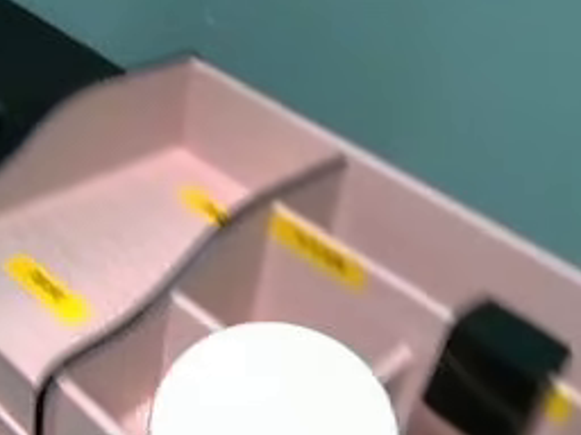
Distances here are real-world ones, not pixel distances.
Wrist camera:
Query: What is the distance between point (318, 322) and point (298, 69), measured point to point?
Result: They're about 28.7 centimeters apart.
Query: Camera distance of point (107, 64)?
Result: Roughly 75.9 centimeters from the viewpoint.
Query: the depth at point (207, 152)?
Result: It's about 48.7 centimeters away.
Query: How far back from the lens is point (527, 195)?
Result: Point (527, 195) sits about 55.7 centimeters away.
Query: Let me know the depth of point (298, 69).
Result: About 64.0 centimeters from the camera.
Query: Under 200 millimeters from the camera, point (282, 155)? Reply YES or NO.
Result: NO
